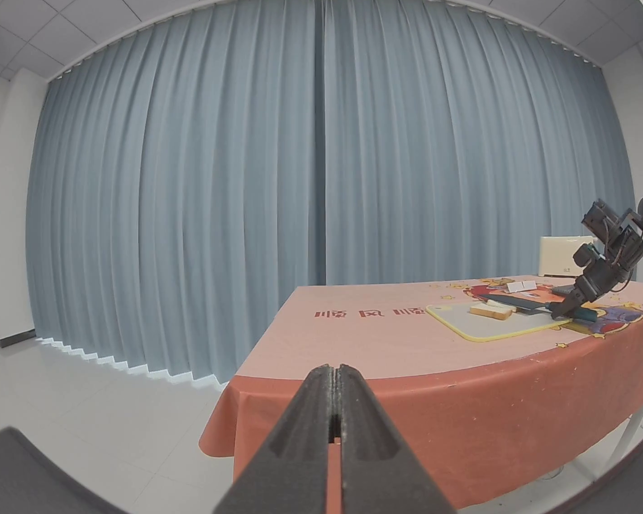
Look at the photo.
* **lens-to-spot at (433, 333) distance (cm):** 36.0
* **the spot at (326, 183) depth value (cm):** 122.7
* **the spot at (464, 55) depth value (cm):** 115.2
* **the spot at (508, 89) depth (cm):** 115.5
